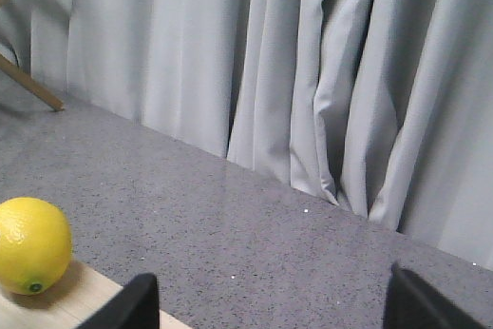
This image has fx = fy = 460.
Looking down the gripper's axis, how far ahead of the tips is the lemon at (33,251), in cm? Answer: Around 20.9cm forward.
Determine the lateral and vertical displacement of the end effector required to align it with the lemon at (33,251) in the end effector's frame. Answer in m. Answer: The gripper should go 0.179m left and 0.102m down.
